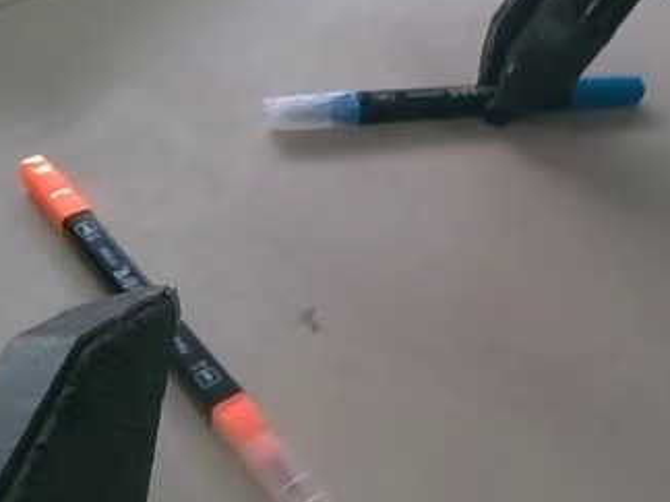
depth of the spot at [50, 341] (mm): 76
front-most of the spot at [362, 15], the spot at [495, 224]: spot at [495, 224]
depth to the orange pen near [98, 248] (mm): 228
